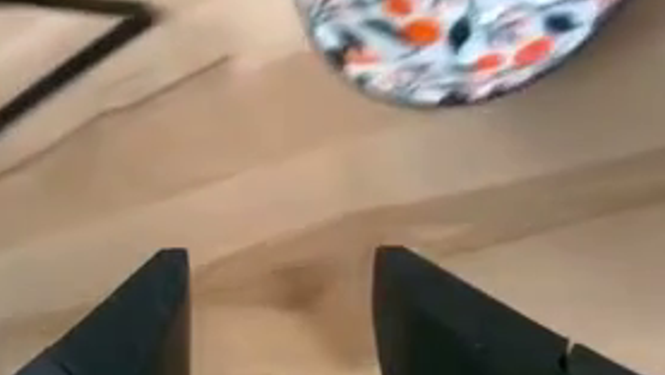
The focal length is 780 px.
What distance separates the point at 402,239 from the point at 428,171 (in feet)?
0.089

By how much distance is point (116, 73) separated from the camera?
0.408 metres

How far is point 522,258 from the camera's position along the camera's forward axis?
271mm

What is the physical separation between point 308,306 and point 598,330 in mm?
113

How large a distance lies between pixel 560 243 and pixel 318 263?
3.85 inches

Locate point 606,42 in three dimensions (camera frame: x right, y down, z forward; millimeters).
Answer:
(86, -47, 262)

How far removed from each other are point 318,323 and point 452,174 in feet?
0.270

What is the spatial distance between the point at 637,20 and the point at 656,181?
0.051 meters

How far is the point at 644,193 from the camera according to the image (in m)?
0.251

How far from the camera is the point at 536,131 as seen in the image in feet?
0.892

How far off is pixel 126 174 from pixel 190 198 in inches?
2.03

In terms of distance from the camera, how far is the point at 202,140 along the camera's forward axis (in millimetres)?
365

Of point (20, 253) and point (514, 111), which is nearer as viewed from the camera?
point (514, 111)

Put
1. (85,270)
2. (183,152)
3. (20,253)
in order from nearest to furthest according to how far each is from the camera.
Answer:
1. (183,152)
2. (85,270)
3. (20,253)

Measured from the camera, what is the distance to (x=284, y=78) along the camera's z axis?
33.8 centimetres

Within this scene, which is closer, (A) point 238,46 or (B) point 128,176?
(A) point 238,46

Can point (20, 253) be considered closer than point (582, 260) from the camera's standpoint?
No

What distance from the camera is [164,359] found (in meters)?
0.077

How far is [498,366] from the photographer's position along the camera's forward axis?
7.5 cm

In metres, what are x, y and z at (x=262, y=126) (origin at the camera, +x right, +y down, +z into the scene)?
(-0.032, -0.027, 0.344)

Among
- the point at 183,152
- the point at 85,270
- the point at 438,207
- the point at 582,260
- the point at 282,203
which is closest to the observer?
the point at 582,260

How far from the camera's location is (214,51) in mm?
365

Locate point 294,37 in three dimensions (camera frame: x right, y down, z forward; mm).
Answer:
(-17, -65, 336)
